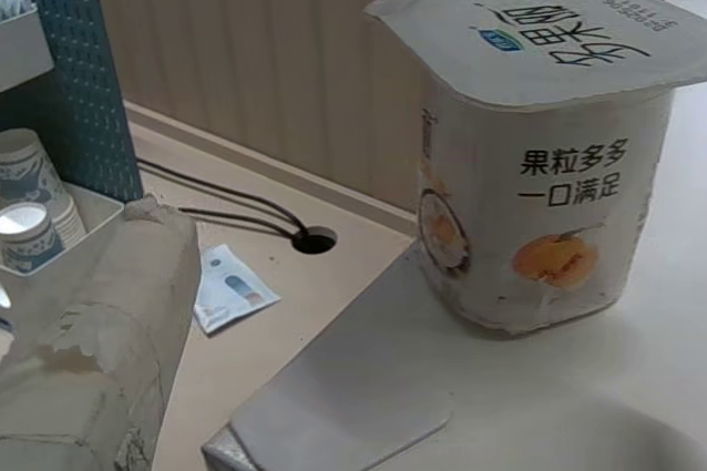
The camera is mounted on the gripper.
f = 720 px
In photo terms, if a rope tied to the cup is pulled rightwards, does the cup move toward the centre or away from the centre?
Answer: toward the centre
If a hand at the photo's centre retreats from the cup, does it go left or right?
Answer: right
